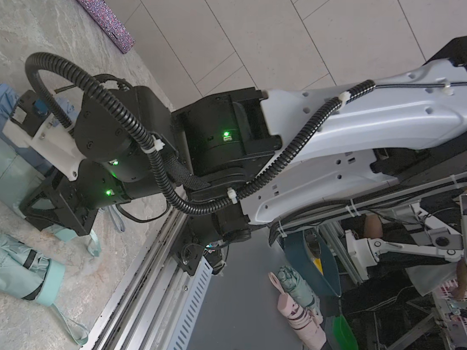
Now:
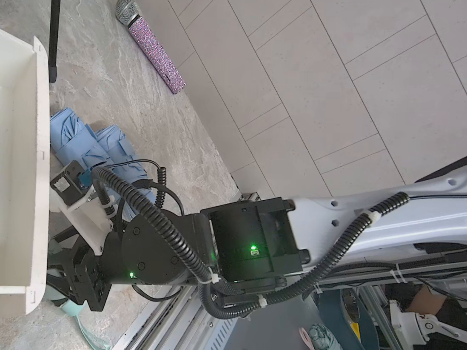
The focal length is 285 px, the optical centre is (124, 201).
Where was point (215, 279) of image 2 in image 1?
moved
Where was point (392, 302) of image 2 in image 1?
[348, 232]
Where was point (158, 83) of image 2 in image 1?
[104, 43]
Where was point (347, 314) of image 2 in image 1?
[310, 251]
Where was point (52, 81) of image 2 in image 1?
out of view
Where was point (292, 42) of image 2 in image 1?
out of view
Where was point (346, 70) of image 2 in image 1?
[296, 10]
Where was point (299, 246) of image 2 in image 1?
moved
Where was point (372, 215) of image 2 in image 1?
moved
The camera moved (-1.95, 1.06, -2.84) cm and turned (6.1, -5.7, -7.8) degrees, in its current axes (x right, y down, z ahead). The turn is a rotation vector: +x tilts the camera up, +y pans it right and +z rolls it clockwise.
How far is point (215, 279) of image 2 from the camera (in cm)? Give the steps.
In image 1: it moved, so can't triangulate
Depth by eye: about 21.5 cm
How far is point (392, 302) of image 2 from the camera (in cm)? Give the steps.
In image 1: (348, 232)
Lens distortion: small, but non-square pixels can throw off triangulation
Depth by eye: about 117.5 cm
